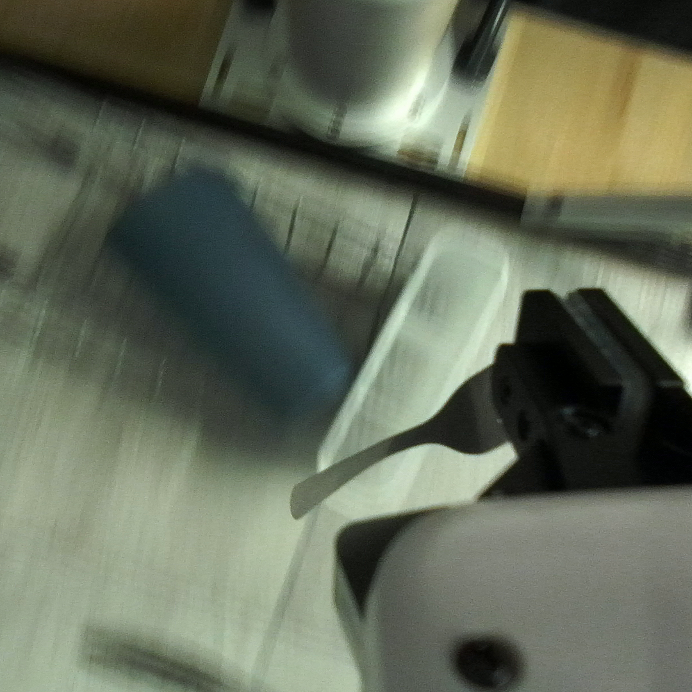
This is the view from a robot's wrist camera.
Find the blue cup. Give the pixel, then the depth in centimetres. <239, 302>, 35 centimetres
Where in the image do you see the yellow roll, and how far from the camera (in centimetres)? There isn't a yellow roll in this view.
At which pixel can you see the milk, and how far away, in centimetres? I can't see the milk here.
